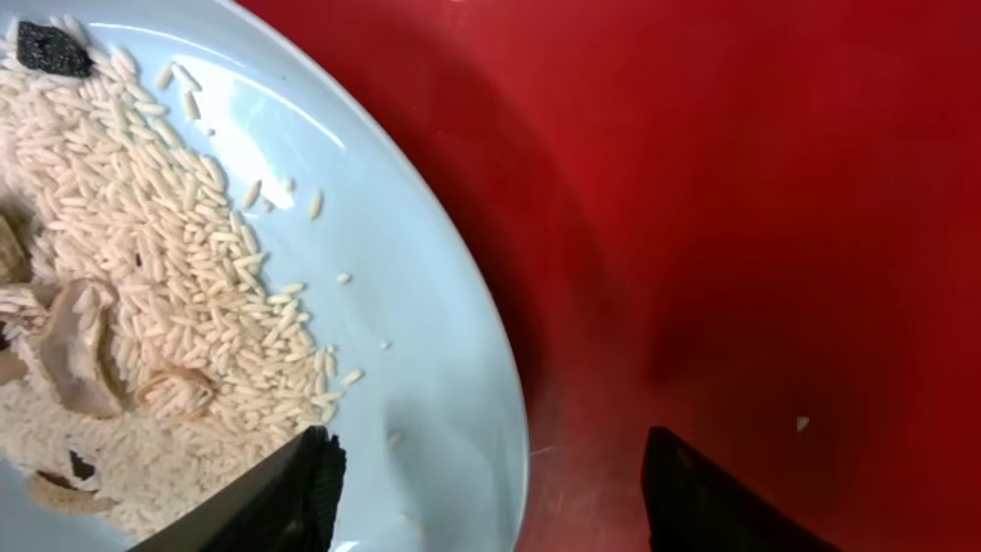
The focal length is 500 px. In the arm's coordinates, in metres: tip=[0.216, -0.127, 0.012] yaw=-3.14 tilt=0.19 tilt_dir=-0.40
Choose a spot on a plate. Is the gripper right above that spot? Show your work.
Plate: at (437, 391)
Spot straight below the gripper: (497, 409)
Offset right in the image ~ -0.014 m
Offset up in the image ~ 0.001 m
Image right, in the arm's axes = (cos(yaw), sin(yaw)) = (cos(-3.14), sin(-3.14)) = (-1.000, -0.002)
Image up, in the arm's axes = (-sin(yaw), cos(yaw)) = (0.002, -1.000)
Move = offset right * image right + offset up * image up = -0.014 * (-1.000, -0.002) + 0.001 * (0.002, -1.000) = (0.014, -0.001) m
New position = tip + move = (0.216, -0.127) + (0.014, -0.001) = (0.230, -0.128) m
Length of the move = sqrt(0.014**2 + (-0.001)**2) = 0.014 m
Lined up (within 0.02 m)? 0.014 < 0.02, so yes
